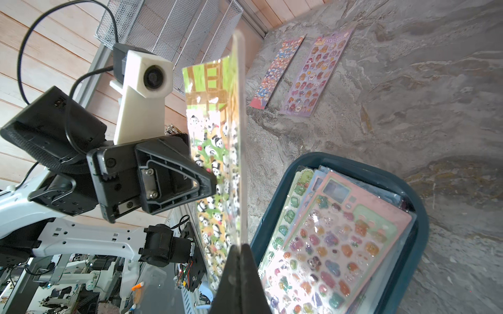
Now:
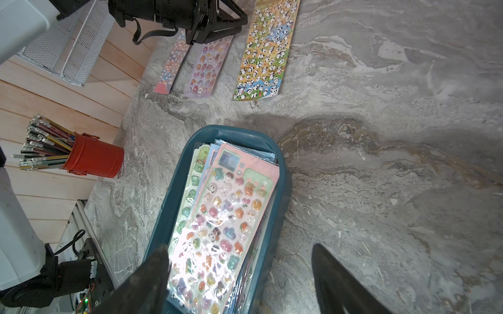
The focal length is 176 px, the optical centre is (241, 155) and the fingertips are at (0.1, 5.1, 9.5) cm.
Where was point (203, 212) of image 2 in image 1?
[303, 237]
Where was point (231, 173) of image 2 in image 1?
[338, 205]
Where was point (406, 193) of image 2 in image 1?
out of view
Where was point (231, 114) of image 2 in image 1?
[335, 138]
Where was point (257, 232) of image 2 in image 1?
[370, 279]
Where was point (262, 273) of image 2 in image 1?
out of view
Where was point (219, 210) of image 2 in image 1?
[321, 240]
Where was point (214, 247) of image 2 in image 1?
[312, 276]
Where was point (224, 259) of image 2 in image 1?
[324, 292]
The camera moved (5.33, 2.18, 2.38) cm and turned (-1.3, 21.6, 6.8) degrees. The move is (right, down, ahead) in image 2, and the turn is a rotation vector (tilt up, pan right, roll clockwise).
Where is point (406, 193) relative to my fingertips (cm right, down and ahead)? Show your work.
Match in image 1: out of view, so can't triangulate
Depth ≈ 16.7 cm
Right of the camera ≈ 15.7 cm
Down from the camera ≈ 3.4 cm
From the fingertips = (right, down, depth) − fingertips = (15.7, 3.4, 16.7) − (0.1, 5.1, 9.5) = (15.6, -1.7, 7.2) cm
Between the fingers? no
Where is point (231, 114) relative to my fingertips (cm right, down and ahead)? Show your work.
Match in image 1: (335, 138)
Lens distortion: small
With the camera's turn undone = (335, 138) rotated by (1.3, -21.6, -6.8) degrees = (259, 130)
Disparity in x = 259 − 231 = 28 px
Pixels from centre = 259 − 241 = 18 px
Depth = (focal length × move right − pixels from centre × move ahead) ÷ disparity = (176 × 5.33 − 18 × 2.38) ÷ 28 = (938.08 − 42.84) ÷ 28 = 895.24 ÷ 28 = 32.0 cm
Right of the camera ≈ -1.8 cm
Down from the camera ≈ -6.8 cm
From the fingertips = (right, down, depth) − fingertips = (-1.8, -6.8, 32.0) − (0.1, 5.1, 9.5) = (-1.9, -11.9, 22.5) cm
Between the fingers? no
